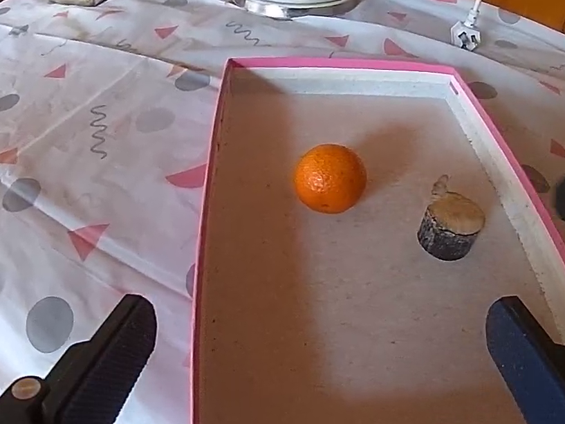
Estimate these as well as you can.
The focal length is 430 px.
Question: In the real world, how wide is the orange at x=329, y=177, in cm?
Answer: Maybe 3.9 cm.

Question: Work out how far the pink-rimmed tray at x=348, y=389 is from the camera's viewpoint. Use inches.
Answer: Close to 6.8 in.

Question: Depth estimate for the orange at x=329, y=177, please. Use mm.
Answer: The camera is 223 mm from the orange at x=329, y=177.

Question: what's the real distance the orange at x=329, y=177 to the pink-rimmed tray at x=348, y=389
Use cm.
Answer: The distance is about 10.7 cm.

